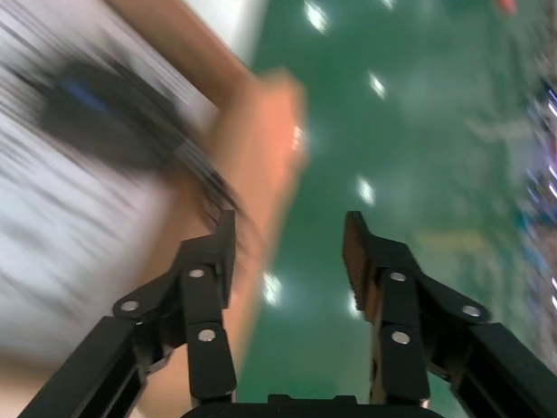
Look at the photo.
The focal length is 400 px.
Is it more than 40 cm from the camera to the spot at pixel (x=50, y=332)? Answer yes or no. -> no
